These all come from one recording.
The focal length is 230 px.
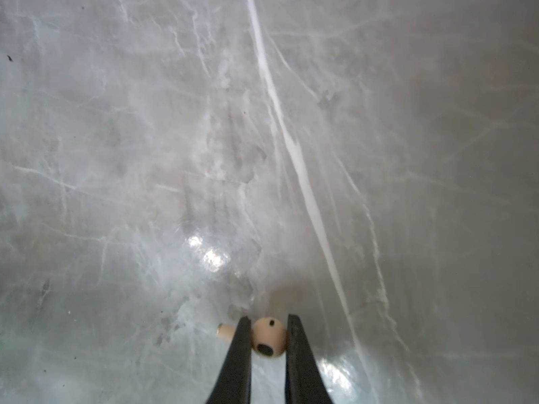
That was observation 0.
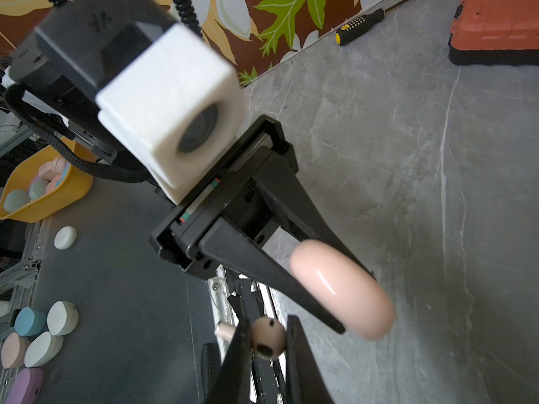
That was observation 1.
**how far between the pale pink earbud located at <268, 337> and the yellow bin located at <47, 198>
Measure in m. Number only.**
0.669

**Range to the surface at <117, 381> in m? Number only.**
0.337

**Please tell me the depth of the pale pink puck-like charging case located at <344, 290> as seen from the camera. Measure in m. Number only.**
0.095

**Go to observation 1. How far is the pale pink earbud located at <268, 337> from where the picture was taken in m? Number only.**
0.089

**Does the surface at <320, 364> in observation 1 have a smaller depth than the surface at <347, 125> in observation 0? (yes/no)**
no

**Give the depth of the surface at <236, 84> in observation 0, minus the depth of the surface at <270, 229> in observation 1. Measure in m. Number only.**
-0.065

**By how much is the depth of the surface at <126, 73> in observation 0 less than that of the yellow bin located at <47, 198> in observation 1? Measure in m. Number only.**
0.394

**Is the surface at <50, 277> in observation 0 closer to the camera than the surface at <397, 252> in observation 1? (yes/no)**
yes

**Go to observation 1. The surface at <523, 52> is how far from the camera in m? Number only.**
0.301

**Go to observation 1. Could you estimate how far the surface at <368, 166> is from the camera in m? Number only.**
0.337

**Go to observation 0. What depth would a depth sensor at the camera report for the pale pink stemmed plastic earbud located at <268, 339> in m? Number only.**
0.089

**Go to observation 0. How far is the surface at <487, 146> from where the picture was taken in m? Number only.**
0.089

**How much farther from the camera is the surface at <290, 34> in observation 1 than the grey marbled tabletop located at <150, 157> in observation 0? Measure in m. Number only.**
0.406

